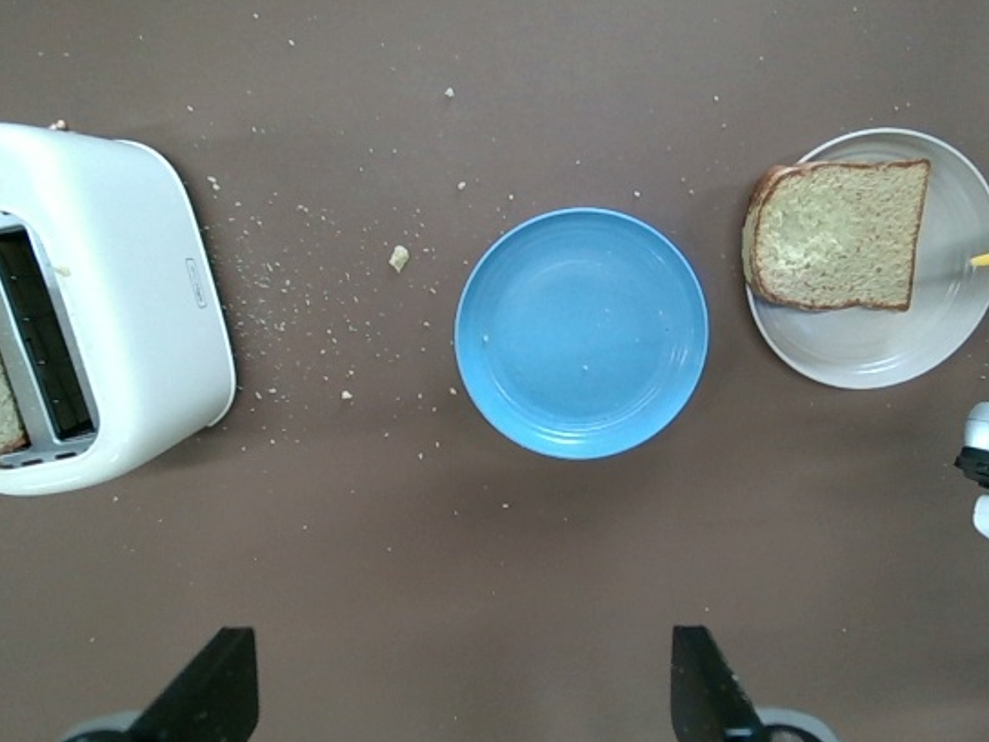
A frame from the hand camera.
<question>Nudging the toaster so it sits further from the image's vertical centre line means moving it which way, right or left? Format: JSON</question>
<answer>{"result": "left"}</answer>
<question>If the toaster were knocked straight sideways toward the closer of the photo's left and right edges, which edge would it head for, left or right? Format: JSON</question>
<answer>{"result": "left"}</answer>
